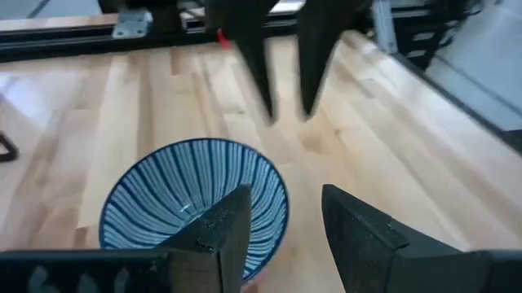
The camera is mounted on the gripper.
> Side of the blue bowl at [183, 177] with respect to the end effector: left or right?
Left
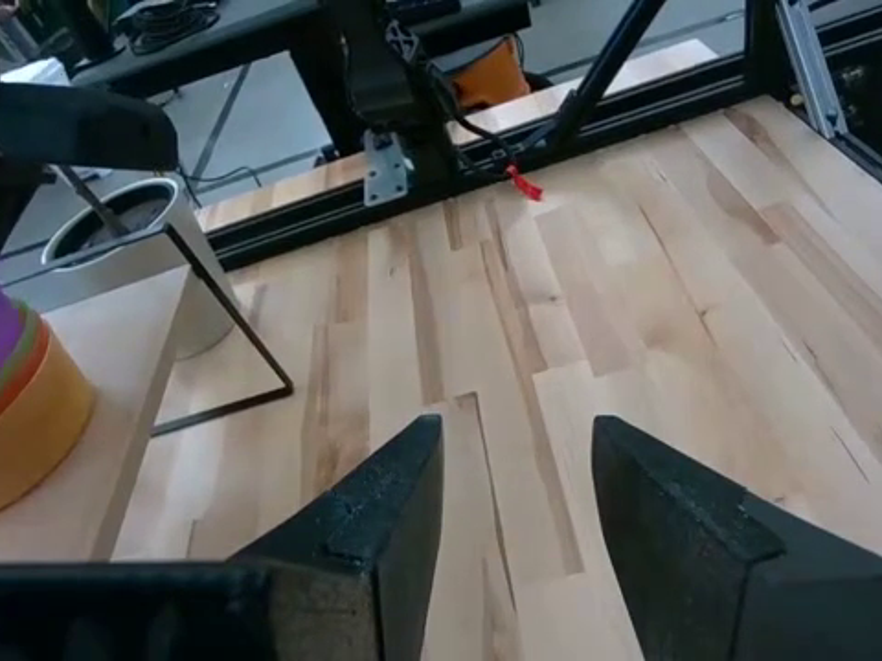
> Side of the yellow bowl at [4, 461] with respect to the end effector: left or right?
Left
